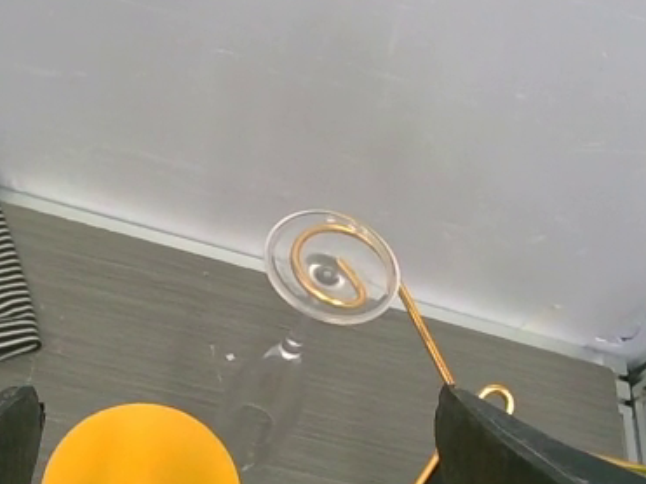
Point 540,371 has a depth from the camera of 71.0 centimetres.
In this image, the depth of point 181,302 is roughly 64.5 centimetres.
From the lens, point 631,209 is about 61.4 centimetres away.
The estimated depth of point 67,427 from the camera is 53.7 centimetres.
The distance between the lens and point 211,56 is 55.0 centimetres.
The image puts point 249,145 at a depth of 61.1 centimetres.
